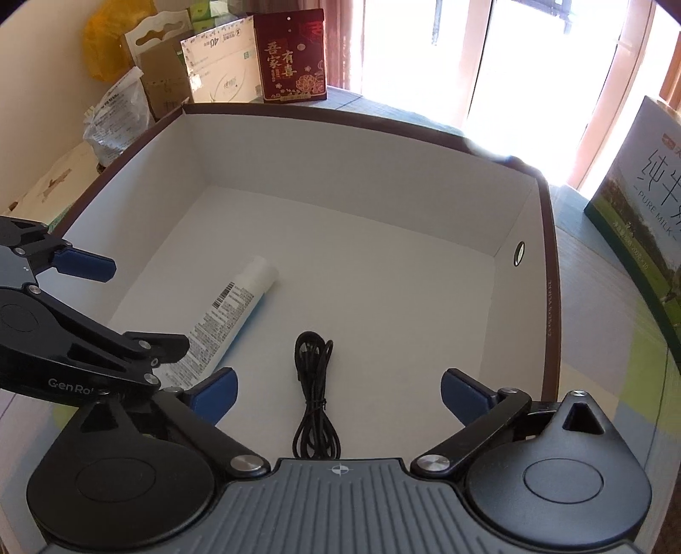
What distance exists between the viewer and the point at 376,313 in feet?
0.869

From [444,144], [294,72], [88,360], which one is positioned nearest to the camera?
[88,360]

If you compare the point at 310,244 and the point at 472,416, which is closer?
the point at 472,416

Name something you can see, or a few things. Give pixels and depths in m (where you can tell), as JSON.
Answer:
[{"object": "red gift box", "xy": [290, 56], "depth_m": 0.382}, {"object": "bundled black cable", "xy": [315, 396]}]

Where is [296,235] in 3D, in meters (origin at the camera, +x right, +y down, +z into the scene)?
(-0.043, -0.058, 0.309)

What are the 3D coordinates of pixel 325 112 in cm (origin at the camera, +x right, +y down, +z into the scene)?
(-1.2, -14.8, 22.9)

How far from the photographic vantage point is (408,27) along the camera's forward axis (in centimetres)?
107.5

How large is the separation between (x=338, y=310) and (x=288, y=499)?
8.72 inches

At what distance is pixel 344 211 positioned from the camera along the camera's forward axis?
0.319 meters

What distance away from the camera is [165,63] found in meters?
0.730

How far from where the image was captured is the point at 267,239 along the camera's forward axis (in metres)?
0.307

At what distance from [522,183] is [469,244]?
0.094m

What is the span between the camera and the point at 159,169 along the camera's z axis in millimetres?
272

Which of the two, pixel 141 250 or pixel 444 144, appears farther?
pixel 141 250

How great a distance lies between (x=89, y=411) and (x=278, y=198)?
0.305 meters

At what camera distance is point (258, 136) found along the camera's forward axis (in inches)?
10.50

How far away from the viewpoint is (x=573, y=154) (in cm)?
109.9

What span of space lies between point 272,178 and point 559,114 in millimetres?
1449
